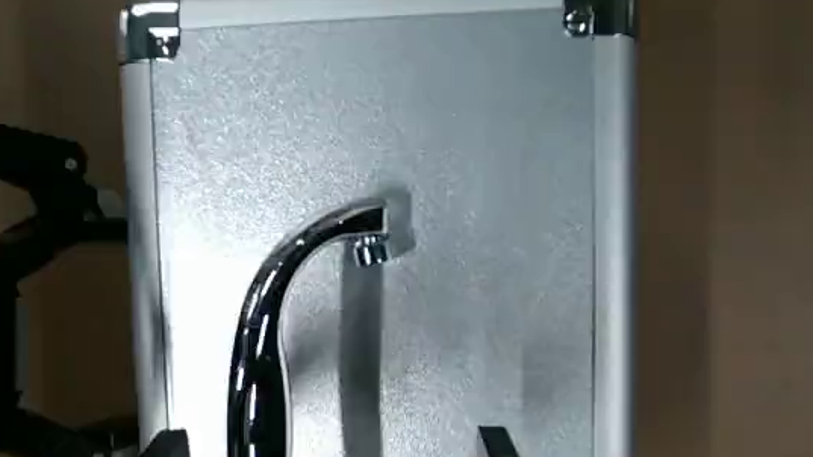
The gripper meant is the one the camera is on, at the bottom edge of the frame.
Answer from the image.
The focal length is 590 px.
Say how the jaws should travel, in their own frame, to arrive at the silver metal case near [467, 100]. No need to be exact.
right: 4 cm, up: 9 cm, forward: 3 cm
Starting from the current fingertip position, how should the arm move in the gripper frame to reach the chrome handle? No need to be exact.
left: 2 cm, up: 1 cm, back: 0 cm
